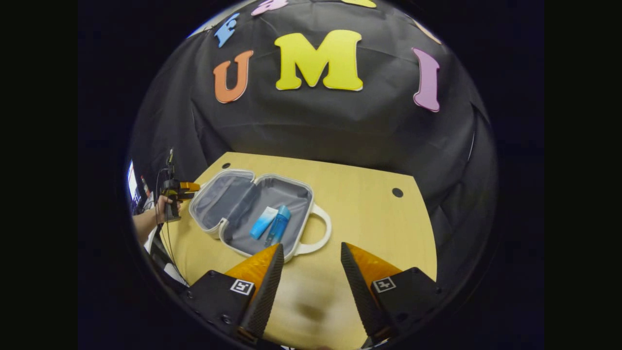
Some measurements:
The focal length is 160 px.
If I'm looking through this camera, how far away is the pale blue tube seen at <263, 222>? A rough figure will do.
Maybe 43 centimeters.

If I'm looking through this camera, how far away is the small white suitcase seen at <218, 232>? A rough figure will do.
Maybe 35 centimeters.

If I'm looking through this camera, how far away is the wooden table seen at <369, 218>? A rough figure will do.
Maybe 46 centimeters.

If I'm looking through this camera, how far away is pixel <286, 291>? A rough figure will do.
Maybe 27 centimeters.

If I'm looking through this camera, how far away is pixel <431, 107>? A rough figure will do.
Maybe 39 centimeters.

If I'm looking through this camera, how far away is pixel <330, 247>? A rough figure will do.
Maybe 38 centimeters.

